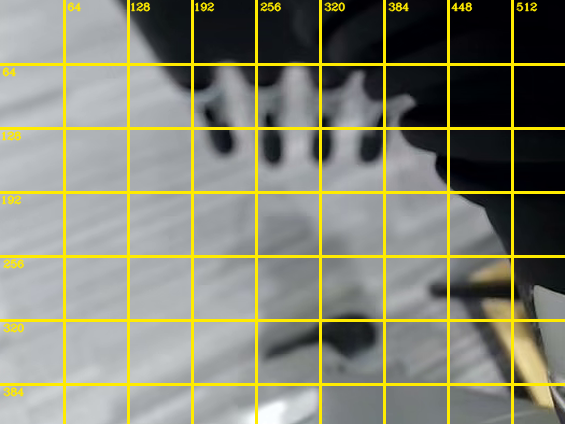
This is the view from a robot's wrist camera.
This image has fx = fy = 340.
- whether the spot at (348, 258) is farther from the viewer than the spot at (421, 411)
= yep
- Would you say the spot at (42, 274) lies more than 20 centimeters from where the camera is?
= yep
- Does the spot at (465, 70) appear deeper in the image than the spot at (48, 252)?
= nope
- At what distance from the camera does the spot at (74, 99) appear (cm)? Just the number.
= 58.8
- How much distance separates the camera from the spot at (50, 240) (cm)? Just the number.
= 52.2
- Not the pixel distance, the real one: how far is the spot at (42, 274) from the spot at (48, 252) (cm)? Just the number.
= 3.2
